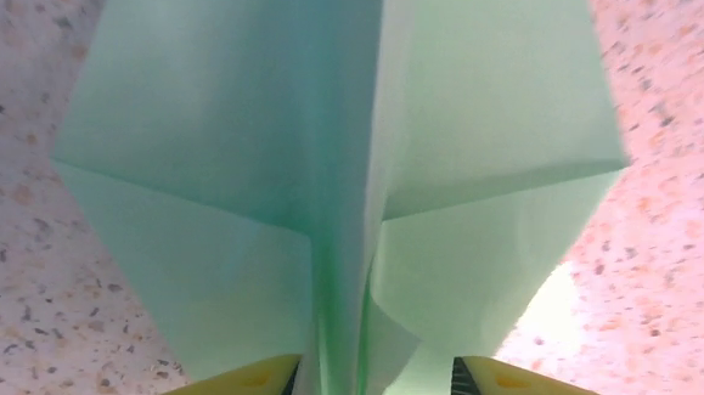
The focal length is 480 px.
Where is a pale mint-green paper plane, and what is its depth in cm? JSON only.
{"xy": [353, 96], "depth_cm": 11.2}
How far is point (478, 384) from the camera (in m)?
0.075
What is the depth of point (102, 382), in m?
0.111
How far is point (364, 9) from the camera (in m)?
0.109
